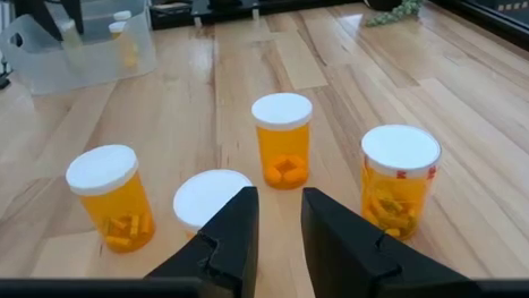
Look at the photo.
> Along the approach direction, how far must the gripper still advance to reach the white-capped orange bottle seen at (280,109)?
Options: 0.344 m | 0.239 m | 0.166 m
0.166 m
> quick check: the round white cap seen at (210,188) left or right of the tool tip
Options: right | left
left
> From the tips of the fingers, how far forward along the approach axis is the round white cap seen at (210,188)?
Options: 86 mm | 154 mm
86 mm
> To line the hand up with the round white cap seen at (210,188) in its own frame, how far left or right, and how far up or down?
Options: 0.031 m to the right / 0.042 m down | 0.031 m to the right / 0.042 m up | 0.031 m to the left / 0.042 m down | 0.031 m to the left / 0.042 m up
0.031 m to the left / 0.042 m down
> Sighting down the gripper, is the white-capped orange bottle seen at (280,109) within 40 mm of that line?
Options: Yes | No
Yes
